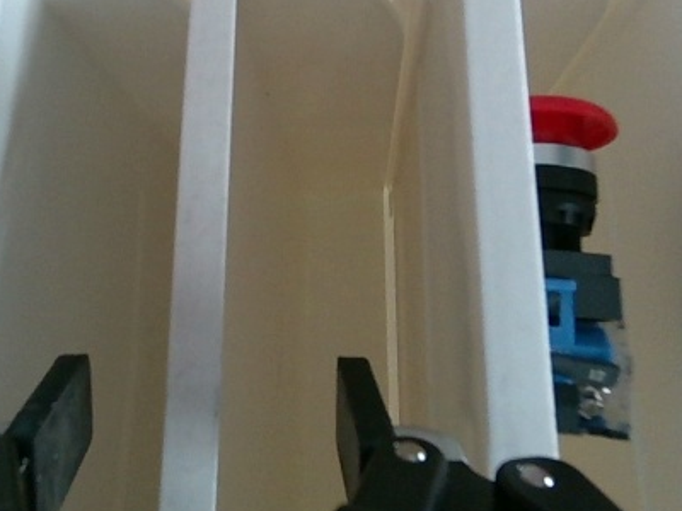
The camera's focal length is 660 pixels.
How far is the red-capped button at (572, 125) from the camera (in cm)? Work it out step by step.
Actual size: about 1.2 cm
Edges: (570, 145), (576, 99)
Apparent size = sqrt((576 - 570)^2 + (145 - 99)^2) = 46 px
Depth = focal length * actual size / apparent size = 660 * 1.2 / 46 = 17.2 cm
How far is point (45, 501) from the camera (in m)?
0.12
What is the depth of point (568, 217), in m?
0.16
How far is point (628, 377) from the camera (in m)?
0.14
